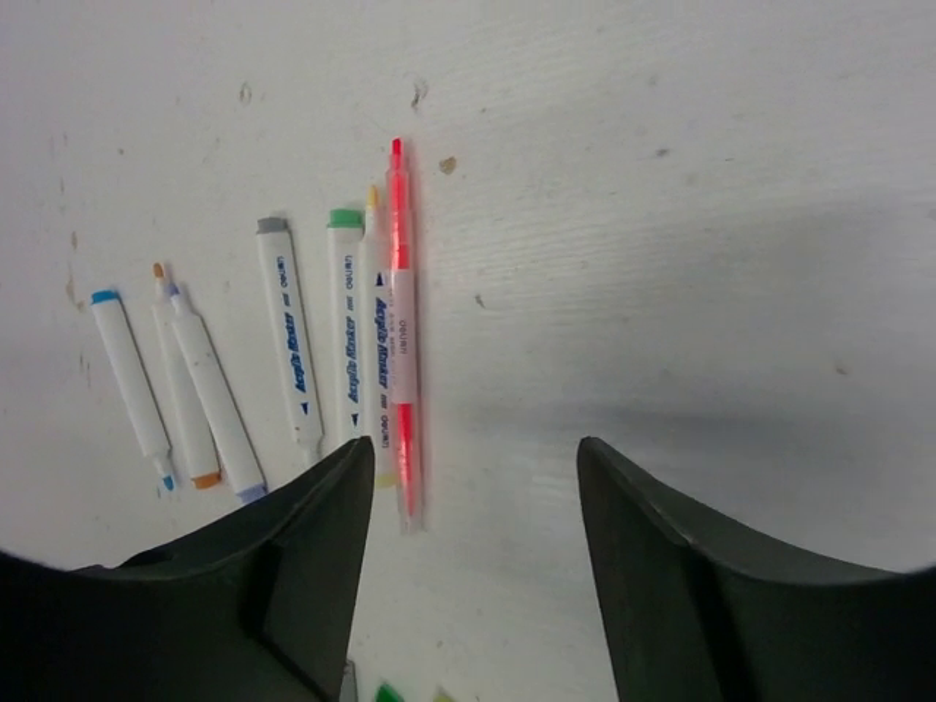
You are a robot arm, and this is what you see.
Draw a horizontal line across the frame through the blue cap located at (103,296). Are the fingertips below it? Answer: yes
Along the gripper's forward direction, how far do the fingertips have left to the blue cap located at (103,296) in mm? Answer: 138
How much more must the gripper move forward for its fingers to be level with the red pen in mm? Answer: 52
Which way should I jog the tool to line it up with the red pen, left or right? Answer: left
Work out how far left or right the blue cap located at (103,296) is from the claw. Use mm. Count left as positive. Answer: +200
